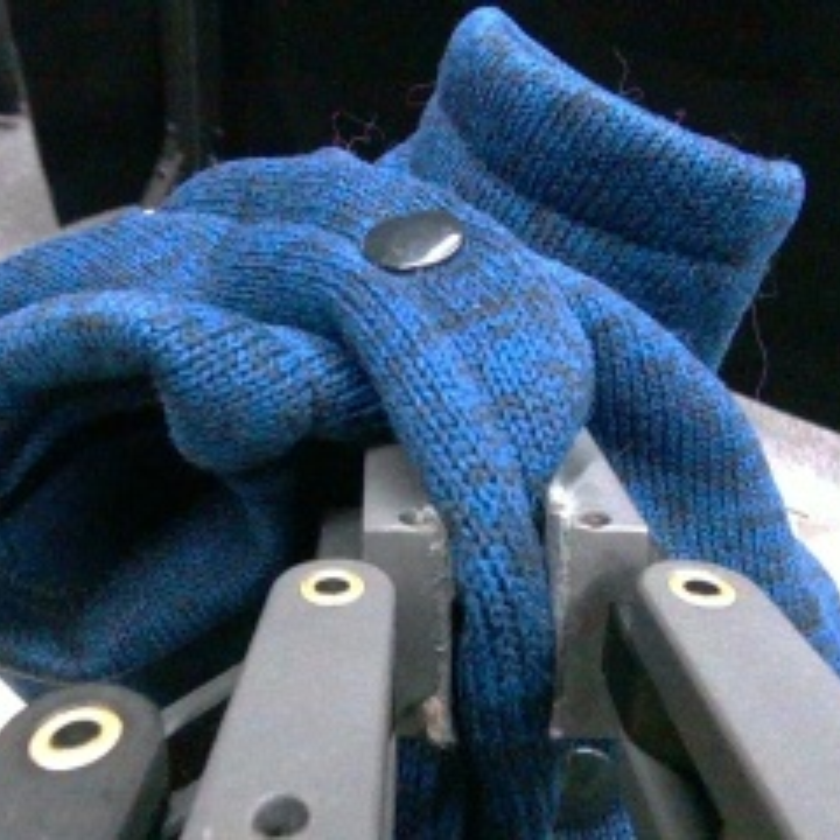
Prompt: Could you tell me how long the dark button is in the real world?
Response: 1.3 cm

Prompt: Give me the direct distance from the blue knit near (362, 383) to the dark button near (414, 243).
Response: 1.9 cm

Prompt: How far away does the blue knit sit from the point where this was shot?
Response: 9.2 cm

